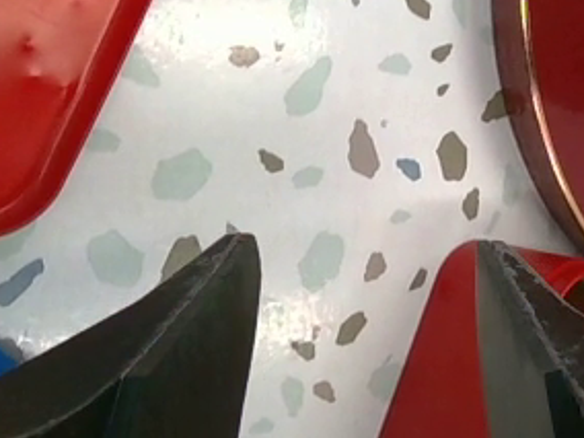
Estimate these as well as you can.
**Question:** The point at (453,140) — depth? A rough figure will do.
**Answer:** approximately 0.30 metres

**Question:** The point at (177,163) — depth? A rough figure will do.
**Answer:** approximately 0.25 metres

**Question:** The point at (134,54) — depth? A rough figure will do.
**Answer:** approximately 0.24 metres

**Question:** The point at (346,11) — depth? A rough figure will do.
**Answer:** approximately 0.27 metres

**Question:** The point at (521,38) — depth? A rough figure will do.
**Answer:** approximately 0.28 metres

